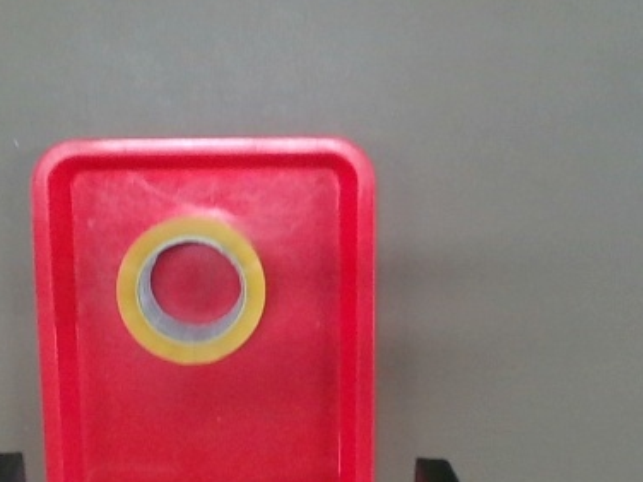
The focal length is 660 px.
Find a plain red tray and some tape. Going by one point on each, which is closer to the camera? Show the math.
Plain red tray: pixel (243, 448), depth ≈ 56.3 cm
Tape: pixel (175, 340), depth ≈ 49.9 cm
Compare the depths: 49.9 < 56.3
Answer: tape
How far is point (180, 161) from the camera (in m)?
0.52
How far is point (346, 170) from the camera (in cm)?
52.3
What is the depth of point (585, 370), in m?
0.56
